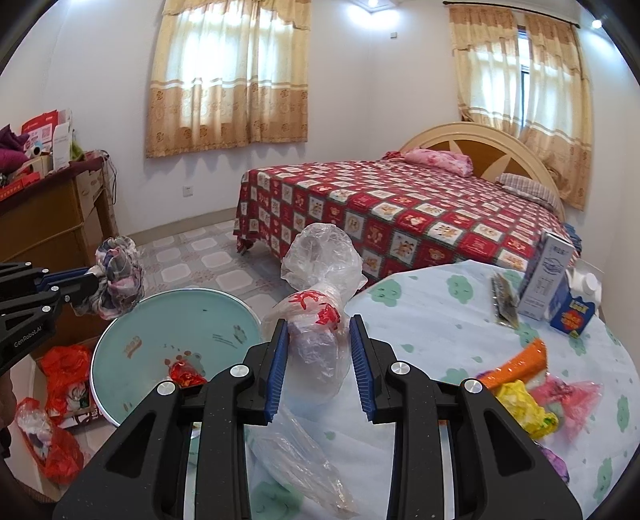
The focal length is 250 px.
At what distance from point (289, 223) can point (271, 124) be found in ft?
4.770

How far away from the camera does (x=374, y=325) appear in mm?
259

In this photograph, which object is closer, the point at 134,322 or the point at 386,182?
the point at 134,322

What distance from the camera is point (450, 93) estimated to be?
1855 millimetres

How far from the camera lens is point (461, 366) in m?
0.209

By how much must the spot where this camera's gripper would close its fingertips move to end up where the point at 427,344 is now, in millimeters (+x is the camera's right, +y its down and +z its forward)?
(116, 51, 106)

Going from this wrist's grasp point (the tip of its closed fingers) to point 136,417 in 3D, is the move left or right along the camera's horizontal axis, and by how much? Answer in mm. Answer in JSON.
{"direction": "left", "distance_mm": 53}

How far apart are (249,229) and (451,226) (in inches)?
45.20

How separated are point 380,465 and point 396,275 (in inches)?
10.57

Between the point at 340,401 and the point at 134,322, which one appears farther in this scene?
the point at 134,322

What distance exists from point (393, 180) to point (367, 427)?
3.813ft

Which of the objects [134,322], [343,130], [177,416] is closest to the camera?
[177,416]

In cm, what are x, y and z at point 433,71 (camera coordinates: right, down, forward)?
(127.2, -209.3, 186.8)

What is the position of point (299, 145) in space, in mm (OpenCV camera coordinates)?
(-175, -1216, 2350)

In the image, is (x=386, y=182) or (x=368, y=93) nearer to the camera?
(x=386, y=182)

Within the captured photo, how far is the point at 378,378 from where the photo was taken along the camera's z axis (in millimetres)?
71

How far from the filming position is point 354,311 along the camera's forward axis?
27.9 centimetres

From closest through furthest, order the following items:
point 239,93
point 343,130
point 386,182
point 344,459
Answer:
point 344,459 → point 386,182 → point 239,93 → point 343,130

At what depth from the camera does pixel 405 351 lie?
0.745ft

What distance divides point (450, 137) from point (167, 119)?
2.604 meters

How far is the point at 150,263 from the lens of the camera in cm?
148.1

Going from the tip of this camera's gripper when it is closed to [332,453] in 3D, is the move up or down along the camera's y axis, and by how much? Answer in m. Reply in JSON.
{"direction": "down", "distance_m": 0.098}

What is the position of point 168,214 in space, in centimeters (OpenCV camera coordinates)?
(-126.7, -41.6, 181.7)

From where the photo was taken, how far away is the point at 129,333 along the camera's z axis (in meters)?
0.259

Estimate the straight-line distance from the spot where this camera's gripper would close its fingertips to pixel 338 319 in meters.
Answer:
0.020

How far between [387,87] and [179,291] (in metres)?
3.163

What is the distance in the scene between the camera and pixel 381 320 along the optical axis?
0.266 metres
